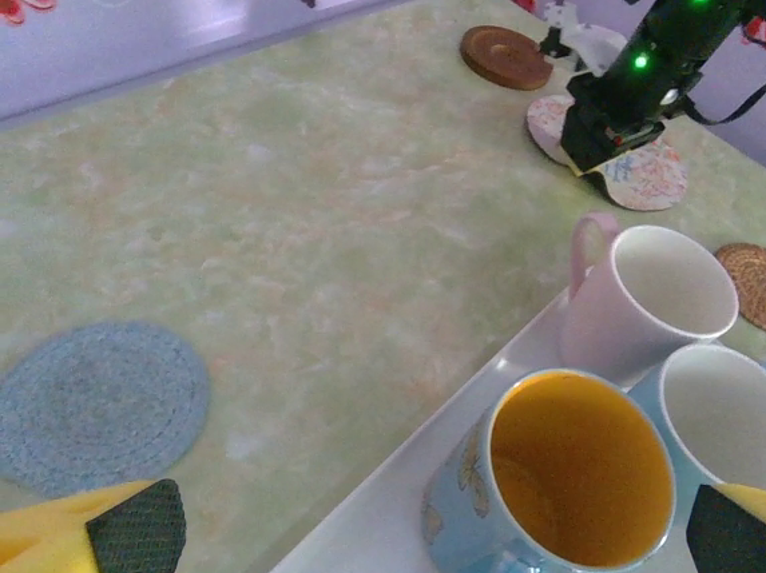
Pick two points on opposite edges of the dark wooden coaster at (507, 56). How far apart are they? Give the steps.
Real size ≈ 11.0 cm
Edge pixels: (462, 36), (548, 79)
Size in pixels = √((548 − 462)² + (79 − 36)²) = 96 px
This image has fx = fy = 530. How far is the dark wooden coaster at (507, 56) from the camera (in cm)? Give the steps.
Distance from the camera = focal length × real size / size in pixels = 530 × 11.0 / 96 = 60.7 cm
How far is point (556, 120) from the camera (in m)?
0.56
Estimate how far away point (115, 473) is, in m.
0.27
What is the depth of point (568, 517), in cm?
29.0
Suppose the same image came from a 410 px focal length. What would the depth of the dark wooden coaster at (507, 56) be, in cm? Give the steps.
Distance from the camera = focal length × real size / size in pixels = 410 × 11.0 / 96 = 47.0 cm
